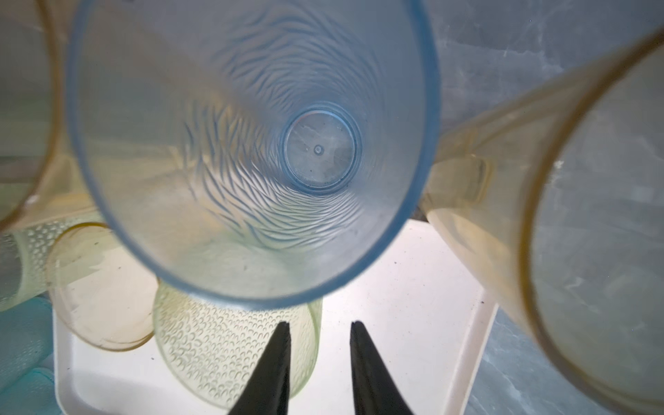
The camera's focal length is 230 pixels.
how far ahead of the gripper tips is the tray @ x=425, y=309 along its axis
I need it in mm.
73

What lateral offset do the fingertips have to make up to be aligned with the tray @ x=425, y=309? I need it in mm. Use signs: + is left.
-86

